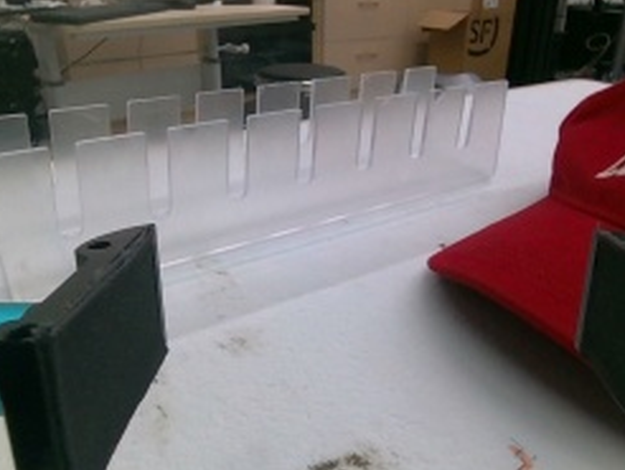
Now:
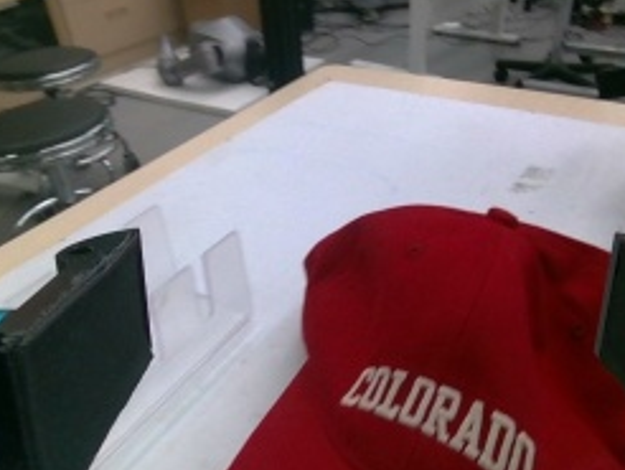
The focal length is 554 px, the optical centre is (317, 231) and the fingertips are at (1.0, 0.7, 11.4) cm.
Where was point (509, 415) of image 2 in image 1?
out of view
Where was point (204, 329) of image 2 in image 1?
[448, 172]
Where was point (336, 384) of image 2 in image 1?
[592, 169]
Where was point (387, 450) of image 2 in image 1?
out of view
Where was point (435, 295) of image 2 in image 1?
out of view
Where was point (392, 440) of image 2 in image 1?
out of view
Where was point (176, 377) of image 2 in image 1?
[414, 196]
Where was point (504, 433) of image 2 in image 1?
out of view
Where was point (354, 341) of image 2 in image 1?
[617, 141]
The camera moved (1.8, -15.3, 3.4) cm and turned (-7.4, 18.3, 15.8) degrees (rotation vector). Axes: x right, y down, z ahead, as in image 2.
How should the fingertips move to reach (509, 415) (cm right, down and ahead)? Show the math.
Same point in image 1: out of view, so can't triangulate
Depth by eye ≈ 20.2 cm
Right of the camera = (x − centre x) × depth / focal length = (509 − 317) × 20.2 / 554 = 7.0 cm
Down from the camera = (y − centre y) × depth / focal length = (415 − 231) × 20.2 / 554 = 6.7 cm
From the fingertips = (right, down, depth) − fingertips = (7.0, 6.7, 20.2) − (1.0, 0.7, 11.4) = (6.0, 6.0, 8.8) cm
Would the fingertips close on that exact spot? no
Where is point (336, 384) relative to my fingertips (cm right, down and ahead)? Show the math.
Same point in image 1: (592, 169)
Lens distortion: small
Without the rotation = (592, 169) rotated by (7.4, -18.3, -15.8) degrees = (368, 59)
Parallax in y = 59 − 384 = -325 px
Pixels from centre = 59 − 231 = -172 px
Depth = (focal length × move down − pixels from centre × move ahead) / parallax = (554 × (-15.3) − (-172) × 3.4) / (-325) = (-8476.2 − (-584.8)) / (-325) = -7891.4 / (-325) = 24.3 cm
Right of the camera = (x − centre x) × depth / focal length = (336 − 317) × 24.3 / 554 = 0.8 cm
Down from the camera = (y − centre y) × depth / focal length = (384 − 231) × 24.3 / 554 = 6.7 cm
From the fingertips = (right, down, depth) − fingertips = (0.8, 6.7, 24.3) − (1.0, 0.7, 11.4) = (-0.2, 6.0, 12.9) cm
Would the fingertips close on that exact spot? no
